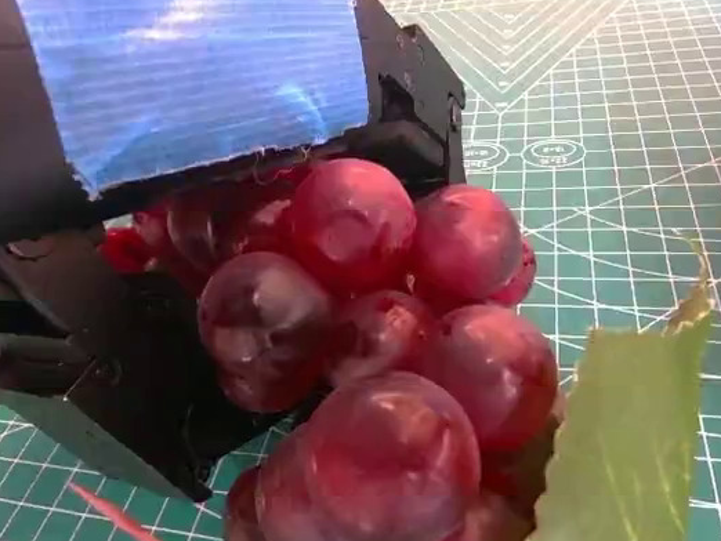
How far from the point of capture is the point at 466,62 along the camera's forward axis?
246 millimetres

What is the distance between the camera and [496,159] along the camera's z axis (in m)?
0.19

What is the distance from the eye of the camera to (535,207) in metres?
0.16

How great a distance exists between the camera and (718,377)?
0.368 feet

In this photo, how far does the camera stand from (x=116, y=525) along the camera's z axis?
0.12 m

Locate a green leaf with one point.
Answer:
(619, 463)

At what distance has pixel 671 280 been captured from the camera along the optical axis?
0.13 metres

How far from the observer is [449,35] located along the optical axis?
0.27 meters
